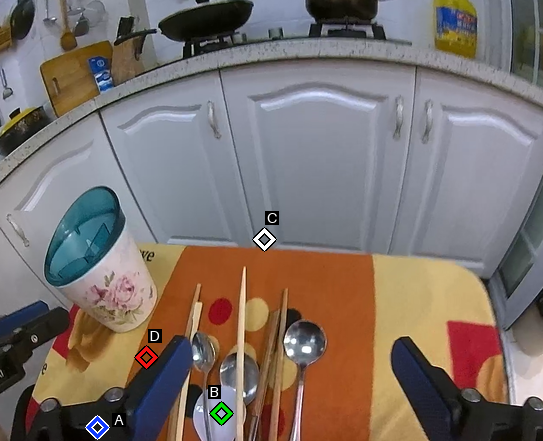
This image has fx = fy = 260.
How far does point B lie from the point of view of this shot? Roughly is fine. 18 centimetres
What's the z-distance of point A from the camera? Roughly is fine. 4 centimetres
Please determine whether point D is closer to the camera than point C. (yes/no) yes
